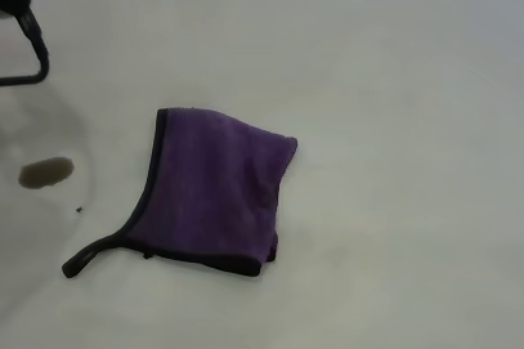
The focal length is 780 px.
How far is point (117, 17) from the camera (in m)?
0.676
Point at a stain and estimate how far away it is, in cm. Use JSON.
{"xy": [44, 173], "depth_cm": 59.5}
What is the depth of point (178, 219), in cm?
55.9
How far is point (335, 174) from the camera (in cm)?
58.1
